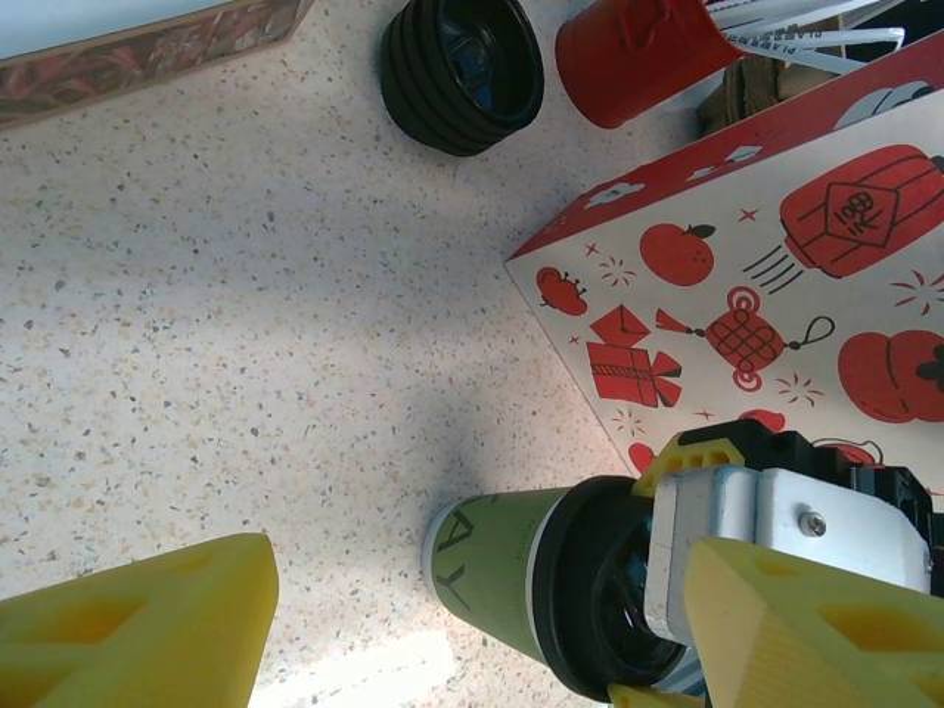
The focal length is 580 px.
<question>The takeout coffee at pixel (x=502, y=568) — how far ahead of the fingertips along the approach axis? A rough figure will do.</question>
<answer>About 4 in.</answer>
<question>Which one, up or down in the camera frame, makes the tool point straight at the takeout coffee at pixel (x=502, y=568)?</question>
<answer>Down.</answer>
